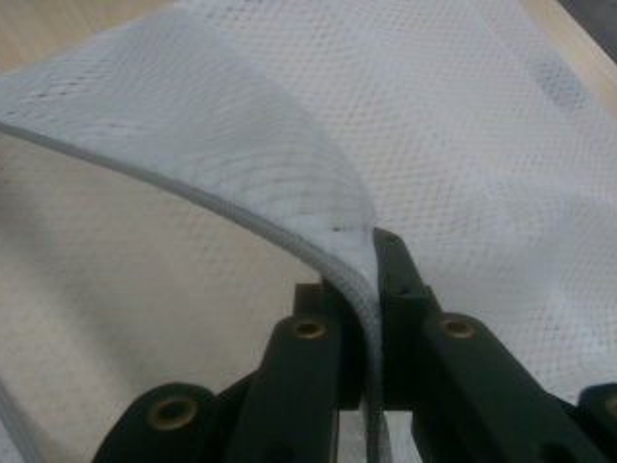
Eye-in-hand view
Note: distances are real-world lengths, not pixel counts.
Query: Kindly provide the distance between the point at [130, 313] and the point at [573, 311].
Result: 24.6 centimeters
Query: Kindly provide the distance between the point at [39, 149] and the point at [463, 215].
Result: 22.7 centimeters
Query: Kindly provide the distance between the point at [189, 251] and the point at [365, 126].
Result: 12.9 centimeters
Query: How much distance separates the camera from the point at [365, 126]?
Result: 25.5 centimeters
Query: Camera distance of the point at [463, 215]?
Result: 24.7 centimeters
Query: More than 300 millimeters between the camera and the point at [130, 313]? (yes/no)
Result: no
